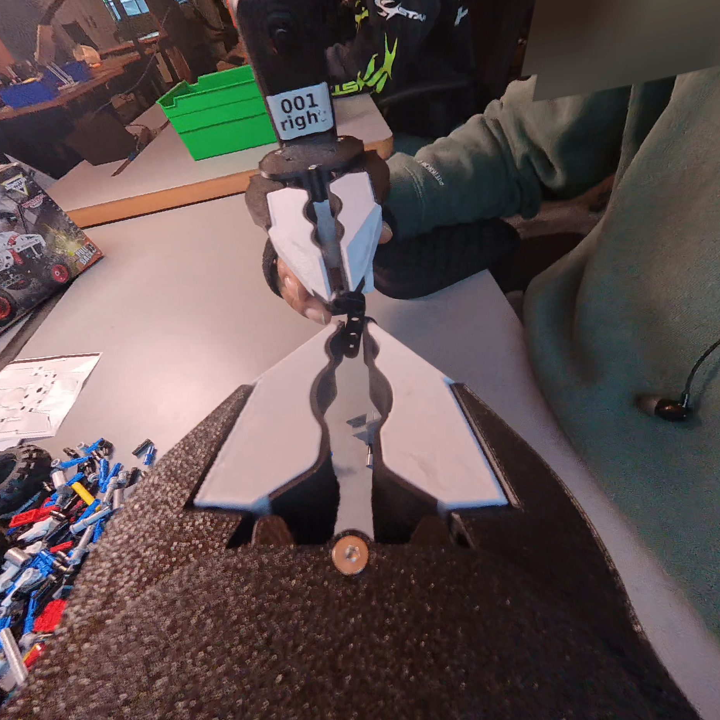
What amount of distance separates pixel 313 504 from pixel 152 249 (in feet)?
1.92

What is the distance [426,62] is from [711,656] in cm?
103.1

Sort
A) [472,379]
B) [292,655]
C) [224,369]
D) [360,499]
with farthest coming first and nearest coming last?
1. [224,369]
2. [472,379]
3. [360,499]
4. [292,655]

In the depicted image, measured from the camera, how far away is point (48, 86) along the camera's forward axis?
2.08 m

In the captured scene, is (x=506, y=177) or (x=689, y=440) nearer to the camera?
(x=689, y=440)

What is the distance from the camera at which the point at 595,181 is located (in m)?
0.31

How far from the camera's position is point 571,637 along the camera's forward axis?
44 mm

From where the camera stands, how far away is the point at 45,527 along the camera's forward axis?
9.34 inches

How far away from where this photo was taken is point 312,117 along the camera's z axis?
8.34 inches

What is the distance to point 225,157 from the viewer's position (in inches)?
24.84

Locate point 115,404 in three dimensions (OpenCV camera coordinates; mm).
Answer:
(-246, 45, 313)

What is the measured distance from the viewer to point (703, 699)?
0.14 m

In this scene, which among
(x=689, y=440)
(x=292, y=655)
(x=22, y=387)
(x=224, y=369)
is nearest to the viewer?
(x=292, y=655)

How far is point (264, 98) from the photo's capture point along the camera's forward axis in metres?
0.20

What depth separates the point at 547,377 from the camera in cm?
23.2

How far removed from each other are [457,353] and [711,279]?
158 millimetres

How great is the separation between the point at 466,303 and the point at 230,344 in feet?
0.83

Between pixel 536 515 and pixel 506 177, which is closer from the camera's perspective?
pixel 536 515

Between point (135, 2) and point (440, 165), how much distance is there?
562.3cm

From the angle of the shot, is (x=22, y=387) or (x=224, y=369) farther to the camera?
(x=22, y=387)

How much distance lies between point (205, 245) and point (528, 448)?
0.53m

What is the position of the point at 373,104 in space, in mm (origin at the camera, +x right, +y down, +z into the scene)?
(32, -574, 698)

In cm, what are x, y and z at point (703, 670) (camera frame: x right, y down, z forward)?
(16.1, 14.5, 14.7)
